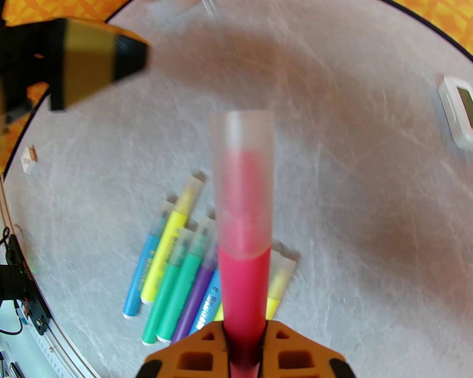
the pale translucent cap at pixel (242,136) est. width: 1.3 cm
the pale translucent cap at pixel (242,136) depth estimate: 5.1 cm
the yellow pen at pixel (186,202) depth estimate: 22.8 cm
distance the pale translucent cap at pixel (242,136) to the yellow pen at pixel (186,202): 18.4 cm
